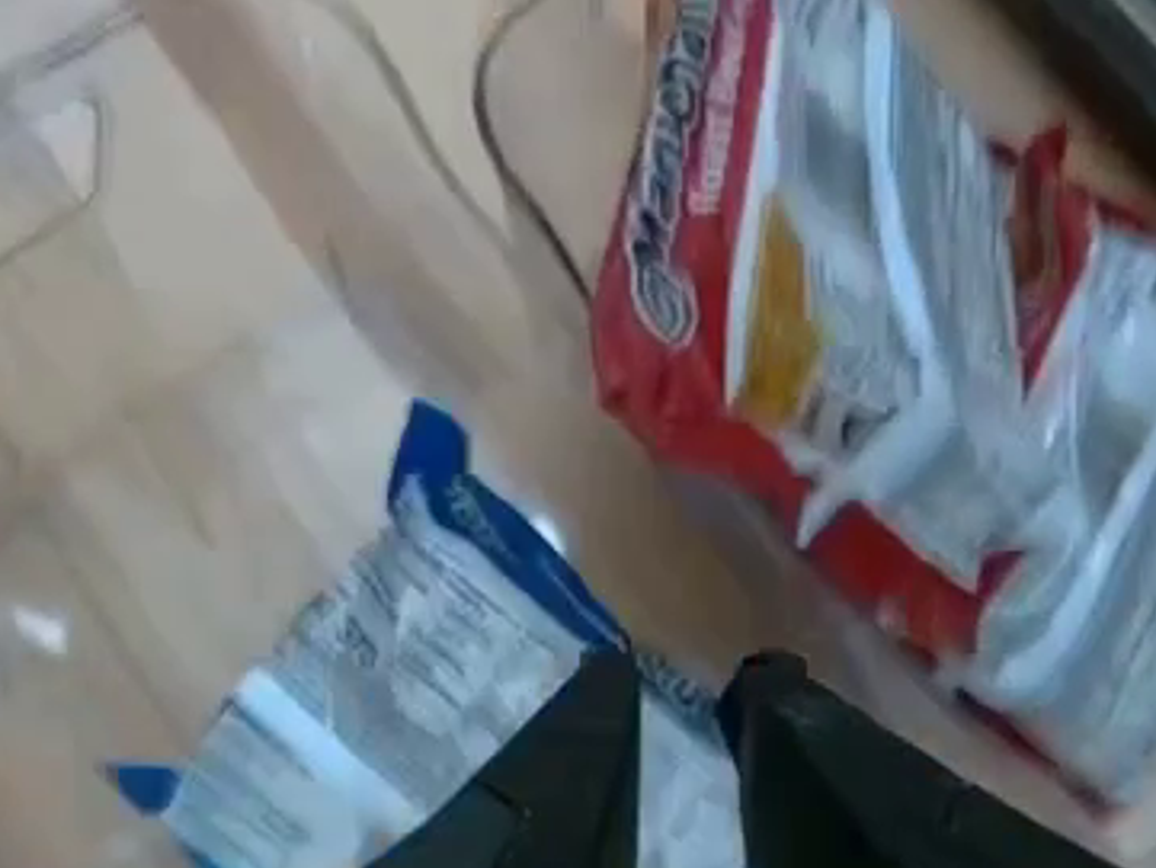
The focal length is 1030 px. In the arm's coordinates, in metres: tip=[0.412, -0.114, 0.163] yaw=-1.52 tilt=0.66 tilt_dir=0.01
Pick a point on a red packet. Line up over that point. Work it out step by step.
Red packet: pixel (962, 446)
Spot straight below the gripper: (617, 778)
Gap right in the picture ≈ 0.051 m
Gap up in the picture ≈ 0.047 m
Picture right, in the arm's axes = (cos(yaw), sin(yaw)) = (cos(-1.52), sin(-1.52)) = (0.051, -0.999)
Picture up, in the arm's axes = (-sin(yaw), cos(yaw)) = (0.999, 0.051)
Move = gap right · picture right + gap up · picture up = 0.051 · (0.051, -0.999) + 0.047 · (0.999, 0.051) = (0.050, -0.049) m
New position = tip + move = (0.412, -0.114) + (0.050, -0.049) = (0.462, -0.163) m
Length of the move = √(0.050² + (-0.049)²) = 0.070 m
Lined up to begin with (within 0.02 m)? 0.070 ≥ 0.02, so no
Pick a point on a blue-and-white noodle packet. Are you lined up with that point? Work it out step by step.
Blue-and-white noodle packet: pixel (395, 699)
Spot straight below the gripper: (617, 778)
Gap right in the picture ≈ -0.051 m
Gap up in the picture ≈ 0.014 m
Picture right, in the arm's axes = (cos(yaw), sin(yaw)) = (cos(-1.52), sin(-1.52)) = (0.051, -0.999)
Picture up, in the arm's axes = (-sin(yaw), cos(yaw)) = (0.999, 0.051)
Move = gap right · picture right + gap up · picture up = -0.051 · (0.051, -0.999) + 0.014 · (0.999, 0.051) = (0.011, 0.052) m
New position = tip + move = (0.412, -0.114) + (0.011, 0.052) = (0.423, -0.062) m
Length of the move = √(0.011² + 0.052²) = 0.053 m
Lined up (within 0.02 m)? 0.053 ≥ 0.02, so no
